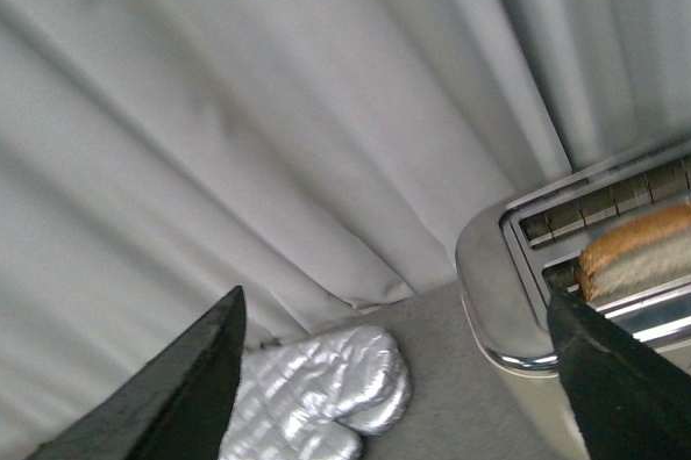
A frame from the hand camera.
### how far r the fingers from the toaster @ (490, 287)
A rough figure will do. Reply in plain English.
The distance separating the toaster @ (490, 287) from the fingertips is 25 centimetres.

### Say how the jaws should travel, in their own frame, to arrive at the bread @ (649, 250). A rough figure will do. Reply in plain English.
The fingertips will meet the bread @ (649, 250) after a gripper-frame move of 17 centimetres to the right, 9 centimetres down and 14 centimetres forward.

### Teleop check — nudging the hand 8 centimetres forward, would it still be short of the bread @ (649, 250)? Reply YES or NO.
YES.

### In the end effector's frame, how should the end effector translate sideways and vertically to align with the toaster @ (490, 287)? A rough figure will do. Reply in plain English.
In the tool frame, pointing the fingers straight at the toaster @ (490, 287) calls for a shift of 9 centimetres to the right and 15 centimetres down.

